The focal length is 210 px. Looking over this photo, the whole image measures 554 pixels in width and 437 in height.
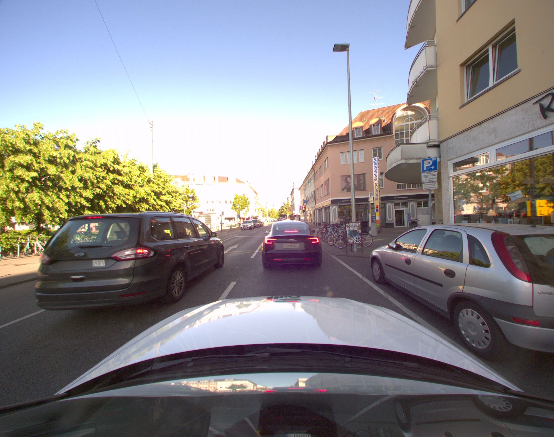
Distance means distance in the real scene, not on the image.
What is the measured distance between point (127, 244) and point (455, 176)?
10356mm

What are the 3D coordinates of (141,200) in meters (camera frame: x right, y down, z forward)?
(-11.66, -1.40, 17.32)

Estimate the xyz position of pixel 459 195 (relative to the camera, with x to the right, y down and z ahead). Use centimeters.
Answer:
(700, -84, 812)

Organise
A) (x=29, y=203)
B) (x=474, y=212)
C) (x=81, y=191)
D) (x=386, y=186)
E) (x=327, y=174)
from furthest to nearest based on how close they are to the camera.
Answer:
(x=327, y=174), (x=386, y=186), (x=81, y=191), (x=29, y=203), (x=474, y=212)

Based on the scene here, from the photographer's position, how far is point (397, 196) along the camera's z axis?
80.5 feet

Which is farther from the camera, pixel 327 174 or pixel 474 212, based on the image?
pixel 327 174

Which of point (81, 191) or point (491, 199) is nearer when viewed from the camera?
point (491, 199)

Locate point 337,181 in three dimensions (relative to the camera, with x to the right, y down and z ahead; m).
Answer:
(7.44, -4.59, 27.06)

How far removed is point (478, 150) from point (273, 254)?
7695 mm

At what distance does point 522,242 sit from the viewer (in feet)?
7.13

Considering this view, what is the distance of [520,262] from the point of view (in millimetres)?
2345

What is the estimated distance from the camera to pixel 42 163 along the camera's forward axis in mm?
10620

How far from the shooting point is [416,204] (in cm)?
2385

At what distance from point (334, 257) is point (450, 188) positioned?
541 centimetres

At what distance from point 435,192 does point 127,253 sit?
13.0 metres

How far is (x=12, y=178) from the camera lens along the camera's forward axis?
948 cm

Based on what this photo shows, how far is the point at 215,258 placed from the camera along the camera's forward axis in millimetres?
6160

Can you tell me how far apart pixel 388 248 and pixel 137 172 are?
18593 mm

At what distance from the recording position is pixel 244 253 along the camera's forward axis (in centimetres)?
926

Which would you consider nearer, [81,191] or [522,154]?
[522,154]

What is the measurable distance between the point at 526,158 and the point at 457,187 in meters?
2.59

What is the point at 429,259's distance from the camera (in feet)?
9.84

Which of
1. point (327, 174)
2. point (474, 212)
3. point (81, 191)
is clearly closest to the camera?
point (474, 212)
